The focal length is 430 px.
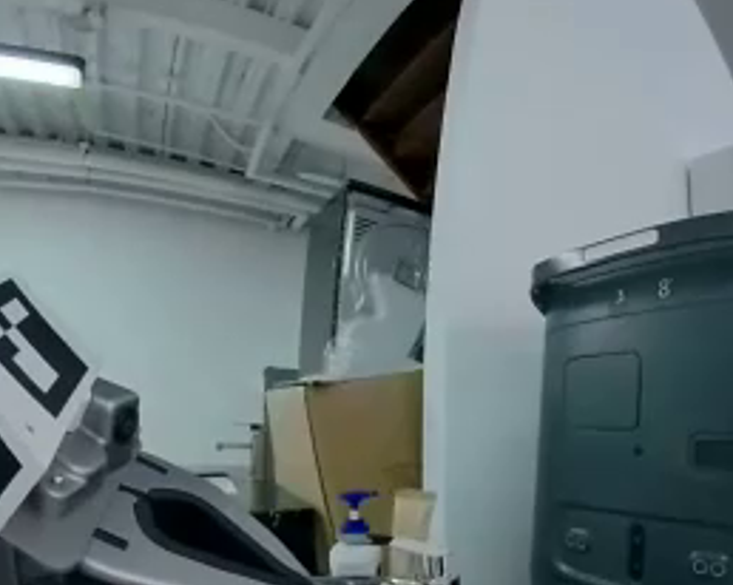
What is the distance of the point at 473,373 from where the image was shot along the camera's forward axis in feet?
2.930

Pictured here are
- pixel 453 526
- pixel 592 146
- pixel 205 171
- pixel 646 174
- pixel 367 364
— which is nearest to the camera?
pixel 453 526

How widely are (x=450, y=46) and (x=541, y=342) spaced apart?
1.618 metres

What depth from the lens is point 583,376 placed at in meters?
0.629

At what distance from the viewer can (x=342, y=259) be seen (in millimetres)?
1856

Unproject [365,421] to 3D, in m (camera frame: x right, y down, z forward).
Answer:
(-0.013, 0.270, 0.935)

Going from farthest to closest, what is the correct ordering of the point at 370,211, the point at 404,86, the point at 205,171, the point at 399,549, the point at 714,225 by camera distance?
the point at 205,171
the point at 404,86
the point at 370,211
the point at 714,225
the point at 399,549

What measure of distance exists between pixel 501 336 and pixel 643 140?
1.067m

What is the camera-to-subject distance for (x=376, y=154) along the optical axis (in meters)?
2.724

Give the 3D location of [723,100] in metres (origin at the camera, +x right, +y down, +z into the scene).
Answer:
(1.870, -1.306, 1.965)

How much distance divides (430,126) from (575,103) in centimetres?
127.3

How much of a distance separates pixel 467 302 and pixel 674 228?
49.9 cm

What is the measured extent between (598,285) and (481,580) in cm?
66.1

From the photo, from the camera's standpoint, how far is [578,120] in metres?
1.226

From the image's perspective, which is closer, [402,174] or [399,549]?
[399,549]

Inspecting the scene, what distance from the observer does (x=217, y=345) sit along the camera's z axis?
3531 millimetres

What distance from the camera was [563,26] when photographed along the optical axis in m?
1.290

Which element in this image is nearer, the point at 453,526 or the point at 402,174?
the point at 453,526

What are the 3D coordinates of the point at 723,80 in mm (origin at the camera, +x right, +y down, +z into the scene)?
(1921, -1482, 2026)

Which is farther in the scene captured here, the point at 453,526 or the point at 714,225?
the point at 453,526

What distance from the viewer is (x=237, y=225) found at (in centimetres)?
382.9

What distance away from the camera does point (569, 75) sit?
4.097 feet

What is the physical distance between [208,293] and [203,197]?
0.697 m
